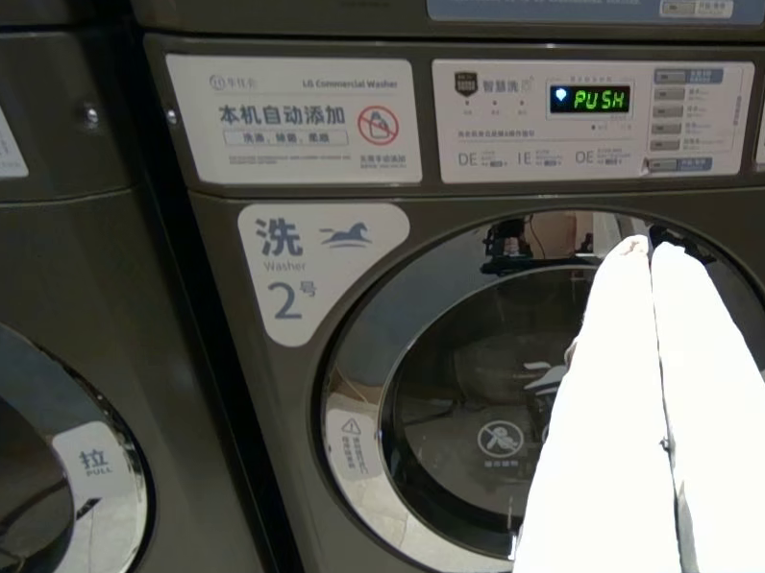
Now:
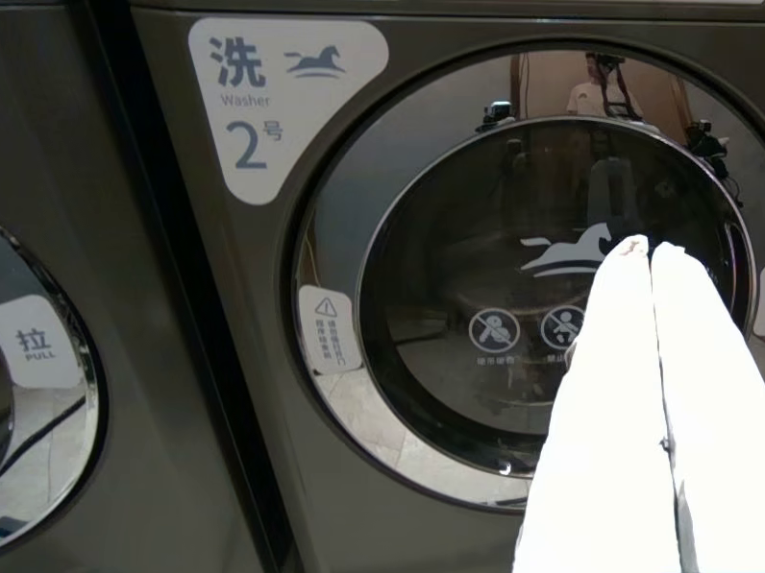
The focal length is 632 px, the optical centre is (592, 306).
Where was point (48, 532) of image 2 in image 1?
out of view
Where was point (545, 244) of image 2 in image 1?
[546, 367]
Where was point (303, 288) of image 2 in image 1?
[331, 411]
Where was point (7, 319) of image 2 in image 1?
[72, 442]
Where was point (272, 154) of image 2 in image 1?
[307, 307]
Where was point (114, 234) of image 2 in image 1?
[166, 368]
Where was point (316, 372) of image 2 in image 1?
[342, 480]
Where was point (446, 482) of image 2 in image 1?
[456, 566]
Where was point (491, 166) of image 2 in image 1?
[498, 307]
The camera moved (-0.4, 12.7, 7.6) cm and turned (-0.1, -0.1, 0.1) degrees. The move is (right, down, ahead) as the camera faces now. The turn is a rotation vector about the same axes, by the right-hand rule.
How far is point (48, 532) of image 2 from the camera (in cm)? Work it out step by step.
Same point in image 1: out of view, so can't triangulate
Depth ≈ 69.1 cm
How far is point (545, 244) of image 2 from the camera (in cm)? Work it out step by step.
Same point in image 1: (546, 367)
Lens distortion: small
With the camera's turn undone = (546, 367) rotated by (0.1, 0.1, -0.1) degrees = (547, 366)
Disparity in y = 366 - 244 = 122 px
Pixels from centre = 366 - 306 = 60 px
Depth = (focal length * move down - pixels from centre * move ahead) / disparity = (632 * 12.7 - 60 * 7.6) / 122 = (8026.4 - 456) / 122 = 7570.4 / 122 = 62.1 cm
